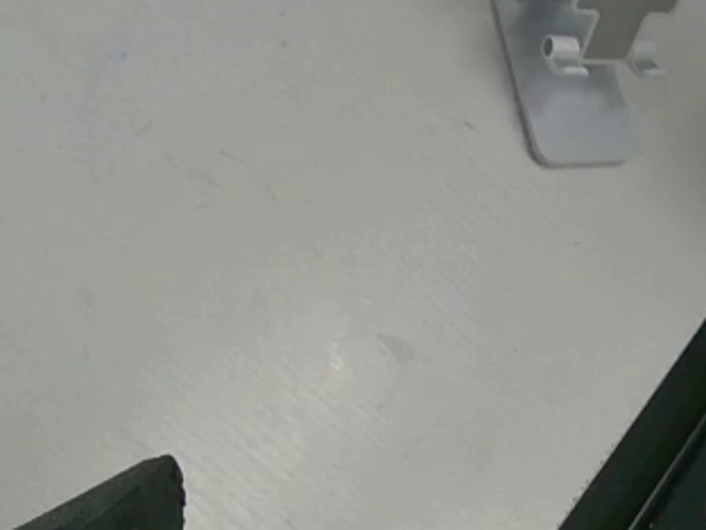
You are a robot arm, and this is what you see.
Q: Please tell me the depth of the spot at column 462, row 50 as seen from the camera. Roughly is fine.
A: Approx. 49 centimeters
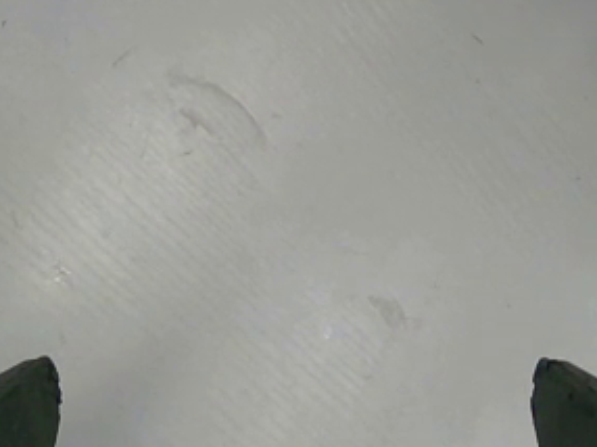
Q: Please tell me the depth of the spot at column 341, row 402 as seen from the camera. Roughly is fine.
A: Approx. 34 centimeters
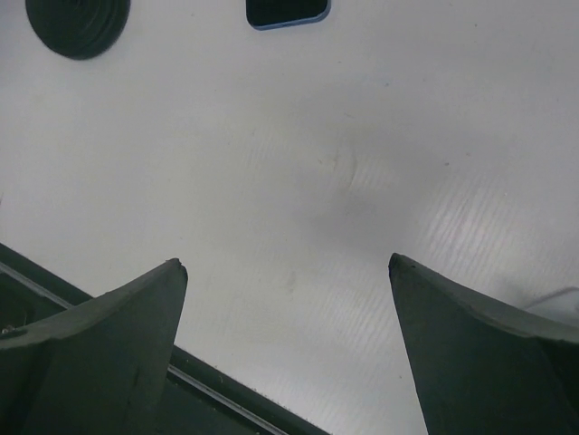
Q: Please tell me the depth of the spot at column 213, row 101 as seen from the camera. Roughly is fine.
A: Approx. 31 centimeters
